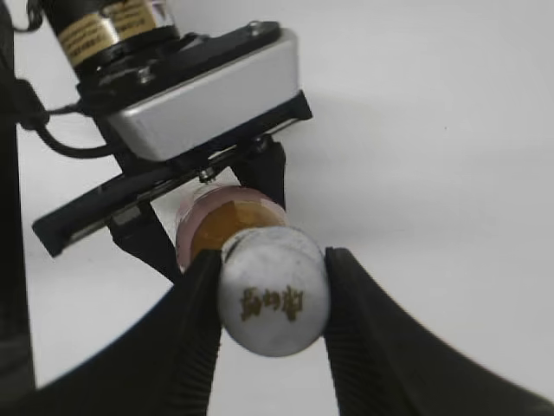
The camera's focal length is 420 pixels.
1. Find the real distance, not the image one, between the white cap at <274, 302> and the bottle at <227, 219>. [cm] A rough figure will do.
10 centimetres
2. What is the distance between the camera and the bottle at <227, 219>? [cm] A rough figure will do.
19 centimetres
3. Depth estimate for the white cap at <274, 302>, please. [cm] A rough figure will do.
10 centimetres
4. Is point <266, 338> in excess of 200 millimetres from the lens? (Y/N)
N
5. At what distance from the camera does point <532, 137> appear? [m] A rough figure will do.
0.44 metres
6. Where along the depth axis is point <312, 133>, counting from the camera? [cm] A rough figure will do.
39 centimetres
